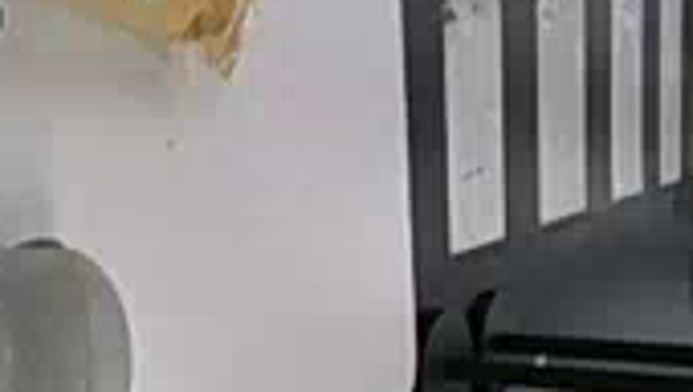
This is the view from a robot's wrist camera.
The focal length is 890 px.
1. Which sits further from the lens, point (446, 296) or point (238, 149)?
I'd go with point (446, 296).
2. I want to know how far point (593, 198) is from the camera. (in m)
Roughly 3.60 m.
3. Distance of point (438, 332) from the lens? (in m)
The camera is 2.27 m from point (438, 332).
